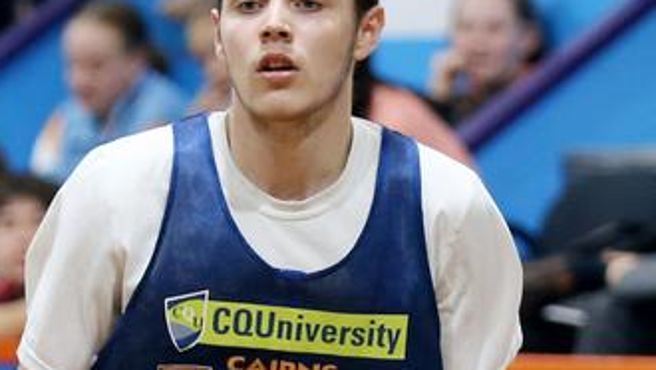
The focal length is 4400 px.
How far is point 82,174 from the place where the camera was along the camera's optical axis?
6.56 m

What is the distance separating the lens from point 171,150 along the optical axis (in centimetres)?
662

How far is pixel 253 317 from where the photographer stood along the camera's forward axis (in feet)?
21.3

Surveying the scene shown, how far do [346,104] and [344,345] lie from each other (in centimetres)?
36

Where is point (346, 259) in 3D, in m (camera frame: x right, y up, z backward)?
(0.03, -0.11, -6.52)

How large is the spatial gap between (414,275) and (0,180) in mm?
5695

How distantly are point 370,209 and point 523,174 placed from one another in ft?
23.3

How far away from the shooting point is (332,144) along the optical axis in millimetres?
6577

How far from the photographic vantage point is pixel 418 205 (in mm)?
6531

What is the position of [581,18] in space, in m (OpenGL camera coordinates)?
(0.81, 0.53, -14.16)

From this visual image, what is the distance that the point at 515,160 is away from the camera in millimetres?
13608

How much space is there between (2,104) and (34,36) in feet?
1.04

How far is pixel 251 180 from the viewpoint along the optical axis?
21.6 feet

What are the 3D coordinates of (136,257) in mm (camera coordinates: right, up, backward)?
(-284, -108, -6515)

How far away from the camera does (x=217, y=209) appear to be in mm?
6537

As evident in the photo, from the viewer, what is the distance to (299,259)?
257 inches

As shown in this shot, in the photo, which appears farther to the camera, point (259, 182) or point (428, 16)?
point (428, 16)

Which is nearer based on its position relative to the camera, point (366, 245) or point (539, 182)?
point (366, 245)

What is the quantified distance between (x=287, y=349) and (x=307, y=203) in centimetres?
22

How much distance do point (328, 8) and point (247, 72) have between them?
0.52ft

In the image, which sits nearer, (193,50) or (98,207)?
(98,207)
